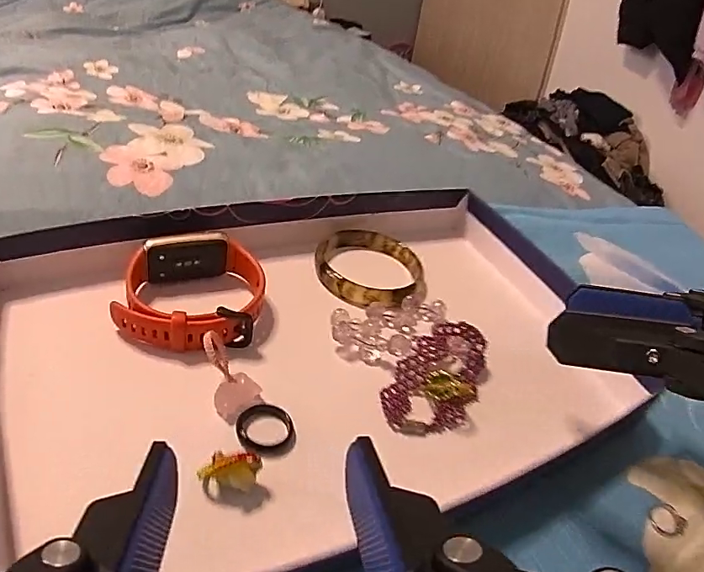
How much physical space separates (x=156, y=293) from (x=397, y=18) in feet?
8.53

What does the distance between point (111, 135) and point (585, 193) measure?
2.175 feet

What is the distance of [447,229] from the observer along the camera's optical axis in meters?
0.34

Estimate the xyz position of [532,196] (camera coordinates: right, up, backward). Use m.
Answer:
(0.245, 0.121, -0.662)

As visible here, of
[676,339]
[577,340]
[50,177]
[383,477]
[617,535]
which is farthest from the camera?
[50,177]

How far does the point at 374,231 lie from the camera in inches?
12.16

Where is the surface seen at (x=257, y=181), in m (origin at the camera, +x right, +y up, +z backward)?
(-0.089, 0.102, -0.492)

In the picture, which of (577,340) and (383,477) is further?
(577,340)

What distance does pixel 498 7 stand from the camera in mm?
1974

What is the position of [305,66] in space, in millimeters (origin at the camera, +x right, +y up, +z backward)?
(-81, 452, -1002)

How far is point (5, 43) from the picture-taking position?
2.445 ft

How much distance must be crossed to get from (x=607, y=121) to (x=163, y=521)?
5.880ft

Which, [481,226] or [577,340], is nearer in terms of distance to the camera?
[577,340]

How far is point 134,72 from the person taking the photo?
29.57 inches

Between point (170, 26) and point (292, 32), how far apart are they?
0.34 meters

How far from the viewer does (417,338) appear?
239 mm

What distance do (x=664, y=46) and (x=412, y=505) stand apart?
1678 millimetres

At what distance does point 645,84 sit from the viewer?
1.48 metres

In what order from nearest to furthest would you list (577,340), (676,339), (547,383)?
(676,339) < (577,340) < (547,383)

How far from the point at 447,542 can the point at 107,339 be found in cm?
18.1

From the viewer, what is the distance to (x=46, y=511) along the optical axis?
0.465ft

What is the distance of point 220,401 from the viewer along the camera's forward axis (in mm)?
193

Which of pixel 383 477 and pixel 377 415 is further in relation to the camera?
pixel 377 415
